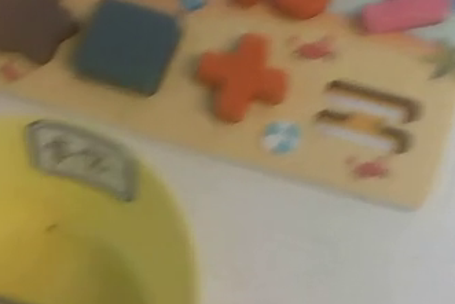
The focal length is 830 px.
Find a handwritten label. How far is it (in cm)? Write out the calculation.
Location: (70, 152)
Edges: (27, 136), (137, 177)
Apparent span = √((137 − 27)² + (177 − 136)²) = 117 px
Physical span ≈ 3.7 cm
Depth = focal length × physical span / apparent span = 830 × 3.7 / 117 = 26.2 cm
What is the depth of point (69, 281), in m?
0.279
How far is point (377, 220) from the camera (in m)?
0.291
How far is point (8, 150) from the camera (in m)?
0.261
